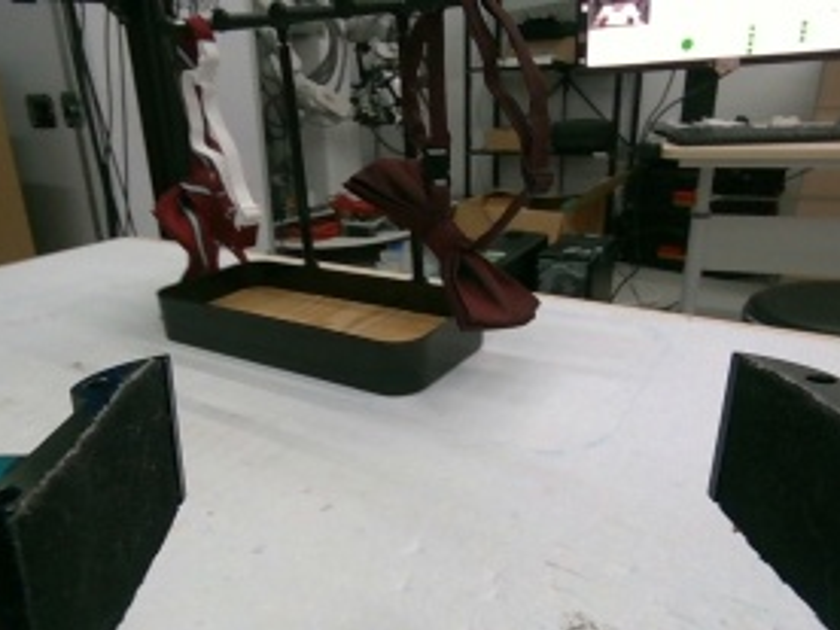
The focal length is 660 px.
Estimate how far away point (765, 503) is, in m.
0.091
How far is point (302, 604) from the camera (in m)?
0.207
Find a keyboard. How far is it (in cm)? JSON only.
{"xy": [692, 135], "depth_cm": 137.2}
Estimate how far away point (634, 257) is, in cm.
275.3
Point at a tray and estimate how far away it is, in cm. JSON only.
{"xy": [348, 348], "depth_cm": 34.1}
